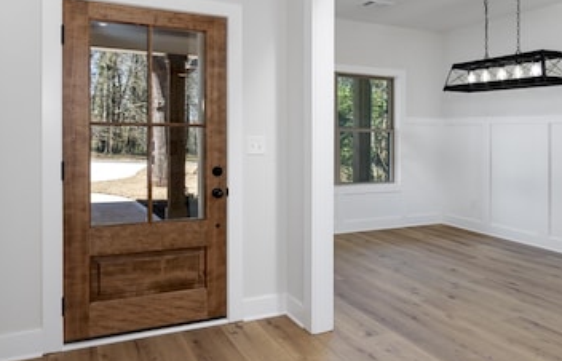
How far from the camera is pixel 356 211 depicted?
242 inches

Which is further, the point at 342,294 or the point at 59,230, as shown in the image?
the point at 342,294

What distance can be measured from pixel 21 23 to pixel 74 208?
1139mm

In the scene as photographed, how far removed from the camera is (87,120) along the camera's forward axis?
8.54ft

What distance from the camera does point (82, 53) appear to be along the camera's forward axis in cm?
254

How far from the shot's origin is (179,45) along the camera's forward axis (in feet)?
9.24

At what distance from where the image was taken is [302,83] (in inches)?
117

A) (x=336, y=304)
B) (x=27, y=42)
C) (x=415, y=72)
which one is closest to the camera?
(x=27, y=42)

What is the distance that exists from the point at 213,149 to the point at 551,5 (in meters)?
4.59

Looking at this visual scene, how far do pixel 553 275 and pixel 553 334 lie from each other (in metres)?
1.51

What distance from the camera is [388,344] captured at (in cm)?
294

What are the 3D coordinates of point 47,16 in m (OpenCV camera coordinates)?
(-1.39, -0.97, 2.41)

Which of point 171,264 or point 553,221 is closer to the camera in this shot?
point 171,264

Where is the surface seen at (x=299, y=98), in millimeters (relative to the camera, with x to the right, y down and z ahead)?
(127, -598, 3046)

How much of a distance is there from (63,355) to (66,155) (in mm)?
1166

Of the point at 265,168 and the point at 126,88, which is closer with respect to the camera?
the point at 126,88

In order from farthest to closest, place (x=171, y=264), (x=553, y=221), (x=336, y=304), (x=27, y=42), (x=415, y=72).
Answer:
(x=415, y=72) → (x=553, y=221) → (x=336, y=304) → (x=171, y=264) → (x=27, y=42)

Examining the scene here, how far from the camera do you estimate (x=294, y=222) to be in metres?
3.20

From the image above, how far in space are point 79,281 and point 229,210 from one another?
1.03 meters

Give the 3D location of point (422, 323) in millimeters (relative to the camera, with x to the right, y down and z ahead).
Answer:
(986, 979, 3258)

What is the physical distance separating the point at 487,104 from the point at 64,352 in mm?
5636

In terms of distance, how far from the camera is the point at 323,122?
2.92 metres

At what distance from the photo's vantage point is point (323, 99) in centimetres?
289
